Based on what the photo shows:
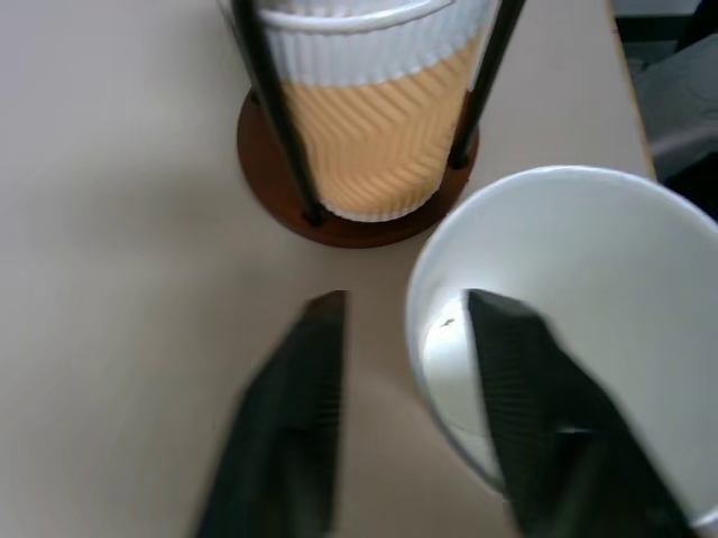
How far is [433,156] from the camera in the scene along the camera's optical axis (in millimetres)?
145

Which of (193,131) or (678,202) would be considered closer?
(678,202)

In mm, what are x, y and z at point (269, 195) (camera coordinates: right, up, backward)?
(-38, 32, -185)

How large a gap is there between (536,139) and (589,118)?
0.091 feet

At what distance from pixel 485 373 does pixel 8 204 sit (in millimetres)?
216

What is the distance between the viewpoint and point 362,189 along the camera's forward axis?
0.494 ft

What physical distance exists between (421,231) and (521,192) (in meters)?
0.08

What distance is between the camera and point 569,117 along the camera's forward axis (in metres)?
0.20

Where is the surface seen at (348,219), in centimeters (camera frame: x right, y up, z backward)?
(-0.4, 2.1, -17.5)

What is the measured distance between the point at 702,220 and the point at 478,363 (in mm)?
57

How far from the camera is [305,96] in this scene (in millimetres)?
110

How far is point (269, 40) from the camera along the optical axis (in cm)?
9.7

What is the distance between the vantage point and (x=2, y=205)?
0.638 ft

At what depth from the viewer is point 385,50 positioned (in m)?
0.10

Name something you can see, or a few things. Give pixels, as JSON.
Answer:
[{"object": "wire cup holder", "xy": [290, 211]}, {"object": "paper cup", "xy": [582, 291]}, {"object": "desk", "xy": [111, 224]}]

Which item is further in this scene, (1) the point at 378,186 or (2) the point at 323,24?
(1) the point at 378,186

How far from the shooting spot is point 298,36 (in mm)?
92

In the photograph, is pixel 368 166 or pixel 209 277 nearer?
pixel 368 166
